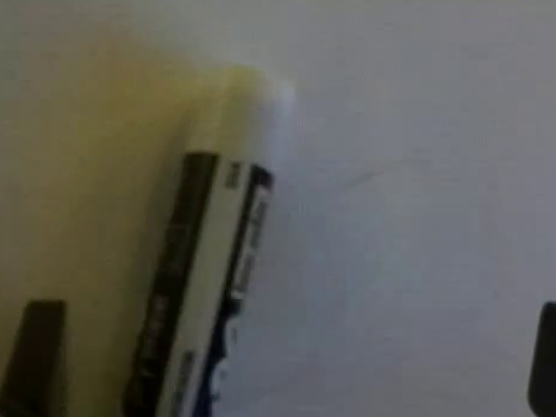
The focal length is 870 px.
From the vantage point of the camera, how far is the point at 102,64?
171 millimetres

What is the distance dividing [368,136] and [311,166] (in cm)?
1.5

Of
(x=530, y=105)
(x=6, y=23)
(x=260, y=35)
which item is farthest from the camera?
(x=530, y=105)

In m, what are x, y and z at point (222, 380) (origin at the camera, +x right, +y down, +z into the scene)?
(-0.011, 0.034, 0.172)

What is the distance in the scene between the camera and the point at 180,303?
0.165m

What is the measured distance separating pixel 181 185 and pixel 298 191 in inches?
1.04

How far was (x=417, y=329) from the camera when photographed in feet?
0.631

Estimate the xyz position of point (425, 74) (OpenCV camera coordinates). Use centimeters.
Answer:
(3.1, -2.9, 19.8)

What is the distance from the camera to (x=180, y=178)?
0.566ft

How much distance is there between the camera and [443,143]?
0.651 feet

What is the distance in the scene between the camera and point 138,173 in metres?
0.172

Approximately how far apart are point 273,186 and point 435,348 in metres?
0.050

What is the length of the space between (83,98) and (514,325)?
106 millimetres

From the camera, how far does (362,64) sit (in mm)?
193

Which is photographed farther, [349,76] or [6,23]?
[349,76]

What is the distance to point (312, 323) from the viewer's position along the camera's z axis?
0.184m

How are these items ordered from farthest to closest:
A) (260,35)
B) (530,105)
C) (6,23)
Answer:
(530,105) > (260,35) > (6,23)

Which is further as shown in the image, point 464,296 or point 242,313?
point 464,296

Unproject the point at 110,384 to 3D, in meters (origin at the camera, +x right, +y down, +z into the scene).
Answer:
(-0.032, 0.034, 0.166)

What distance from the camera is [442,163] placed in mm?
198

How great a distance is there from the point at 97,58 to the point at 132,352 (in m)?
0.058

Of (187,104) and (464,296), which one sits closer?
(187,104)

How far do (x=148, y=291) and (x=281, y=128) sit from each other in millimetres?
44
